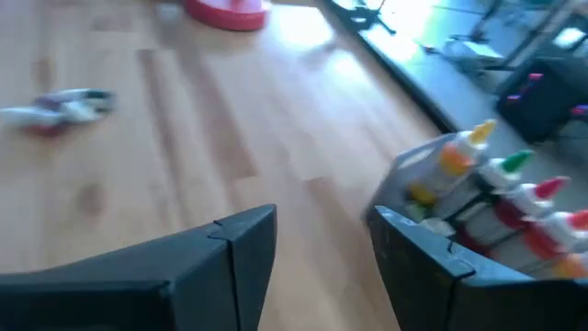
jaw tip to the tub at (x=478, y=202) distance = 0.26 m
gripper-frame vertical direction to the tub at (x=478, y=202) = down
